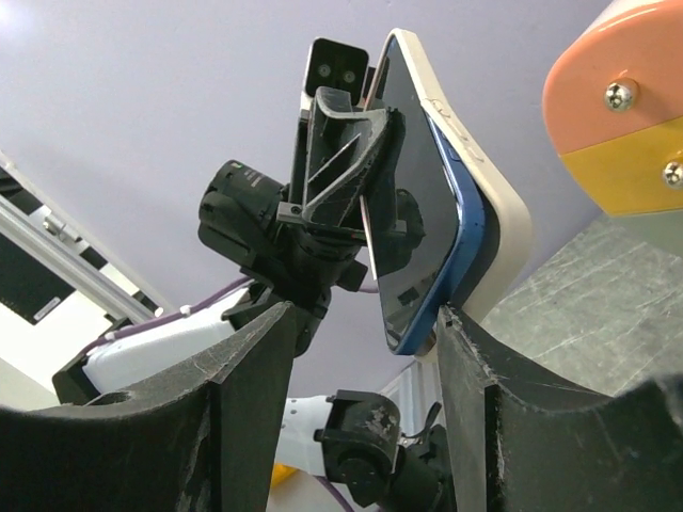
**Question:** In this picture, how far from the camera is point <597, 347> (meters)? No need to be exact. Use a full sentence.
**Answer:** Seen from the camera, point <597, 347> lies at a depth of 0.45 m.

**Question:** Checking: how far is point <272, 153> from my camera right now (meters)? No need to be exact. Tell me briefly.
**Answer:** Point <272, 153> has a depth from the camera of 0.71 m.

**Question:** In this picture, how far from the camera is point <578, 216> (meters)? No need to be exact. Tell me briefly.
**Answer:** The camera sees point <578, 216> at a depth of 0.65 m.

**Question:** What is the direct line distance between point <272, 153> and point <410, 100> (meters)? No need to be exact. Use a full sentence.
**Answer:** The actual distance between point <272, 153> and point <410, 100> is close to 0.55 m.

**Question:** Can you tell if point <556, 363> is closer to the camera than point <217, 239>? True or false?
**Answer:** False

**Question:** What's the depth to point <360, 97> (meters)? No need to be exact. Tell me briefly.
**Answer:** The depth at point <360, 97> is 0.33 m.

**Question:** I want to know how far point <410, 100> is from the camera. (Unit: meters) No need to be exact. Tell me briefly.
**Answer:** The distance from the camera to point <410, 100> is 0.19 m.

